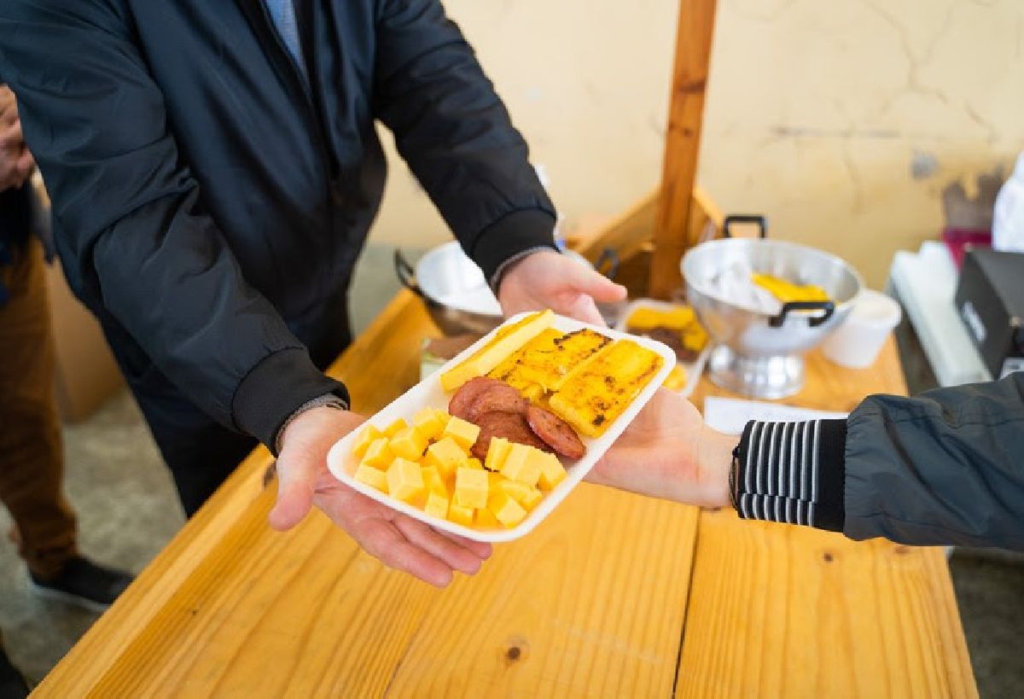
What's the 3D distance the striped cuff @ 792,473 to the white paper on table @ 757,411? Tell me briefly. Answer: ~247 mm
How far back from the lens is the tray of food @ 503,424? Tell me briefly. Answer: About 691 mm from the camera.
How far from the spot at pixel 7,218 is the tray of food @ 503,424? Tell me briefly. Answer: About 645 mm.
I'd like to know the distance between the spot at pixel 450,470 and the spot at pixel 22,45. Answer in a sentence. Answer: It's about 422 mm.
